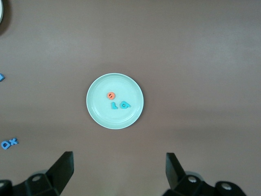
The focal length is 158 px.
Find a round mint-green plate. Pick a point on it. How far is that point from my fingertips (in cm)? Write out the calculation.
Where the fingertips would meet: pixel (121, 156), depth ≈ 16.4 cm
Round mint-green plate: pixel (98, 110), depth ≈ 56.9 cm
Ahead = object depth - fingertip depth = 56.9 - 16.4 = 40.5 cm
Right of the fingertips ≈ -10.8 cm
Down from the fingertips ≈ -1.6 cm
Distance = sqrt(ahead^2 + right^2 + down^2) = sqrt(40.5^2 + (-10.8)^2 + (-1.6)^2) = 41.9 cm
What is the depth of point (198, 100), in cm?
56.3
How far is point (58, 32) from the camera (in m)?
0.54
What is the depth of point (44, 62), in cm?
55.3
